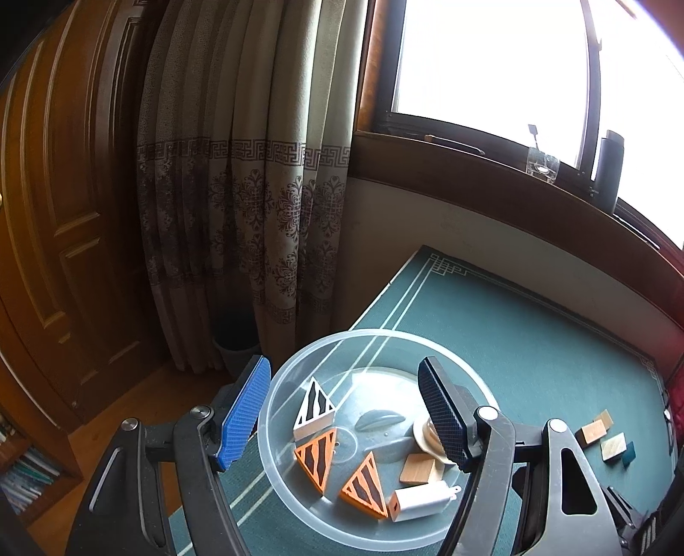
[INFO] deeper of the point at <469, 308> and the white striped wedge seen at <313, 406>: The point at <469, 308>
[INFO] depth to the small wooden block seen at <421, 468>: 7.1 inches
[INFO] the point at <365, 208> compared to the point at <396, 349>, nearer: The point at <396, 349>
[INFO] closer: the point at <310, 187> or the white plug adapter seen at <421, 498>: The white plug adapter seen at <421, 498>
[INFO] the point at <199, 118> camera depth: 18.8 inches
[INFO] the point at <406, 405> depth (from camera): 9.9 inches
